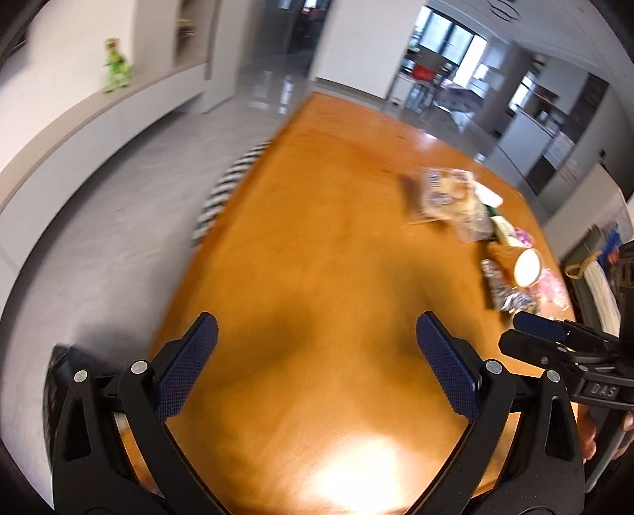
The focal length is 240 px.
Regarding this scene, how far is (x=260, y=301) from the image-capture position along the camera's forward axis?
0.192m

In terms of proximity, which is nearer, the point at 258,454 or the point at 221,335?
the point at 258,454

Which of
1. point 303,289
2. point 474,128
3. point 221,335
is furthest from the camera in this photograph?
point 474,128

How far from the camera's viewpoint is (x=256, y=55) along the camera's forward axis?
6.959 ft

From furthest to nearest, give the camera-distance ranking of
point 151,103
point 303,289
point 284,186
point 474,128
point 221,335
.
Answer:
point 474,128, point 151,103, point 284,186, point 303,289, point 221,335

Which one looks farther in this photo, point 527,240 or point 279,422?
point 527,240

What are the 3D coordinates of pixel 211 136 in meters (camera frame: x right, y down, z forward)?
(-0.537, -0.597, 1.040)

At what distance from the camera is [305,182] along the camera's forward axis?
294 mm

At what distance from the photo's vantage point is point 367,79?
6.586 feet

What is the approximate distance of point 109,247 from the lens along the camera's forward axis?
1.917 ft

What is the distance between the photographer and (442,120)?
290.1 cm

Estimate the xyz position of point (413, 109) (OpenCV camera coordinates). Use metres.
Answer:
(1.241, -1.892, 2.613)

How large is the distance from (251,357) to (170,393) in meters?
0.108

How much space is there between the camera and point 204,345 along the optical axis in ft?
0.296

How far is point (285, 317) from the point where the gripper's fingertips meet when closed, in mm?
66

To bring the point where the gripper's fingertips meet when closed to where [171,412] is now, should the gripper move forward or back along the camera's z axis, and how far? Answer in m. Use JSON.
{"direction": "back", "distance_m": 0.073}

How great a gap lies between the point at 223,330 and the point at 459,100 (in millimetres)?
4696

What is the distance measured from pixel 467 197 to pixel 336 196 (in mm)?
176

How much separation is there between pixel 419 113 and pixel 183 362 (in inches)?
132.98

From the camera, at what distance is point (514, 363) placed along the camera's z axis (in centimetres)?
21.8

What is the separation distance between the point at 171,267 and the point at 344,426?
0.659m

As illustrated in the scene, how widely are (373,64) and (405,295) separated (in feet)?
8.451

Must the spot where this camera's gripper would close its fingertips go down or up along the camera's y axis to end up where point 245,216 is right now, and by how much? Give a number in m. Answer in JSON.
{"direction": "up", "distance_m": 0.074}

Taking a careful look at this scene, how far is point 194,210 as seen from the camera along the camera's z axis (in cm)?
76.2

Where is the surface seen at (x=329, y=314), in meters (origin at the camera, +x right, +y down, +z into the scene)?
(0.010, 0.050, 0.202)

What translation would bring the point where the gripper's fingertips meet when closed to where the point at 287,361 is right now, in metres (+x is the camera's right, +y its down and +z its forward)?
(-0.022, 0.044, 0.039)

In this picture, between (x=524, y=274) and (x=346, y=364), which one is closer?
(x=346, y=364)
